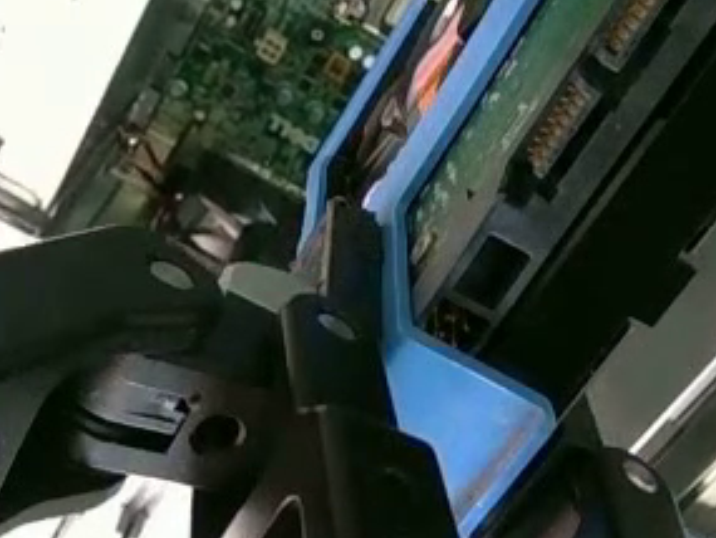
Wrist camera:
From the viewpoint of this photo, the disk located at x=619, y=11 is 12.0cm away.
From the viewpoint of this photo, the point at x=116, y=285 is 10.3cm away.
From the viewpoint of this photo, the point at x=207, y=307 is 10.9cm away.
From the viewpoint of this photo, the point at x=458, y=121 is 15.3cm away.
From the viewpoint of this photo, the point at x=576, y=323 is 13.2cm away.
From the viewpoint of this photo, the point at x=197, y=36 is 46.9cm away.
